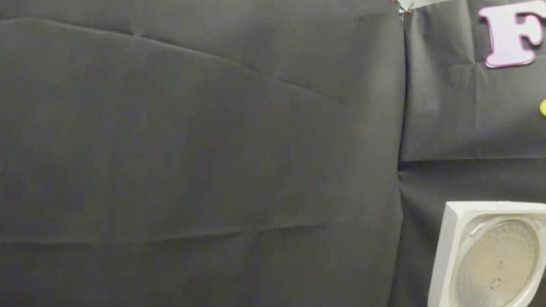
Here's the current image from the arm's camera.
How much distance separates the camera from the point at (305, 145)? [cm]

83.1 centimetres

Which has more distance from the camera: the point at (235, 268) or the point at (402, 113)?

the point at (402, 113)

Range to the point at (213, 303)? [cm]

60.3 centimetres

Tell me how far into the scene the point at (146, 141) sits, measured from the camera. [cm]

55.2 centimetres

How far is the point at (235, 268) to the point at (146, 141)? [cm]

35.7 centimetres

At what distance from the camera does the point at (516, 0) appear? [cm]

84.1 centimetres

